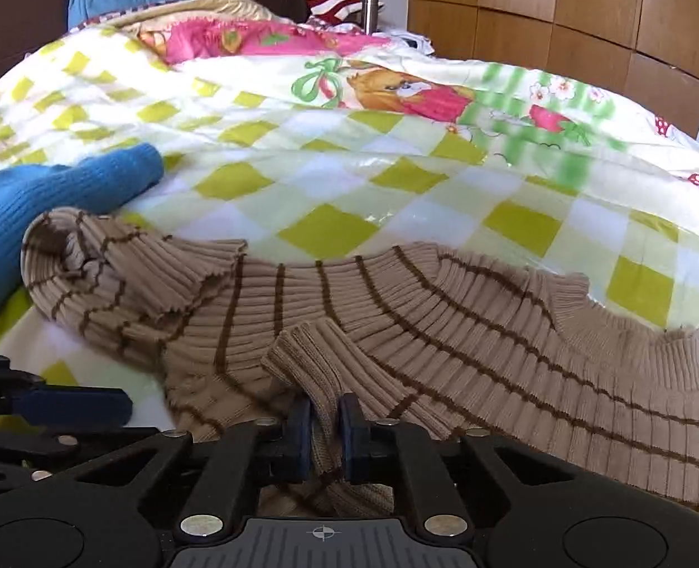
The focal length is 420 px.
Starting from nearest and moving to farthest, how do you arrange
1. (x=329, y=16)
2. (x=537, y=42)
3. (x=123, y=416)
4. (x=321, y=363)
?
(x=321, y=363) → (x=123, y=416) → (x=329, y=16) → (x=537, y=42)

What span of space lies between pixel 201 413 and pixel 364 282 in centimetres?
12.2

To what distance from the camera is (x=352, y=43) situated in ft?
3.49

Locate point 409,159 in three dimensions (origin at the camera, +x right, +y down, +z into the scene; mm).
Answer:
(60, -122, 396)

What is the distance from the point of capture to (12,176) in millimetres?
299

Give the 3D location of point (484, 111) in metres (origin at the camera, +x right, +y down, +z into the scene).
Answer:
(0.176, -0.223, 0.485)

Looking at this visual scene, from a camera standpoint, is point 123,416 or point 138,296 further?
point 138,296

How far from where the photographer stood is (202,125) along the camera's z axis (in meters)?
0.50

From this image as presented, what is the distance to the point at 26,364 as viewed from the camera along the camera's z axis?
0.18 m

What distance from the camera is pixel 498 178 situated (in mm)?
375

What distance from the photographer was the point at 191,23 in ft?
2.54

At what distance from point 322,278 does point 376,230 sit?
0.07 meters

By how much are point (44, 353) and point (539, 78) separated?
0.92 meters

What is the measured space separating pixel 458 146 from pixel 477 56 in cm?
190.6

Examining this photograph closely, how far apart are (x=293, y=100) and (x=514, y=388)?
1.742ft

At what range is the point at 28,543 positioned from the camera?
1.51 inches

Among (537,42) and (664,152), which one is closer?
(664,152)

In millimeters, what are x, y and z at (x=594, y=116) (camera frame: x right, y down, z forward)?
(495, -339, 684)

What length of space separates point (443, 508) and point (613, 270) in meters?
0.30

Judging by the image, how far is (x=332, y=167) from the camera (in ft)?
1.23

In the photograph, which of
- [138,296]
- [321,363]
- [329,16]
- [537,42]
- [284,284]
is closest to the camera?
[321,363]

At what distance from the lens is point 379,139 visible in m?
0.44

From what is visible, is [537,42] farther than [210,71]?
Yes
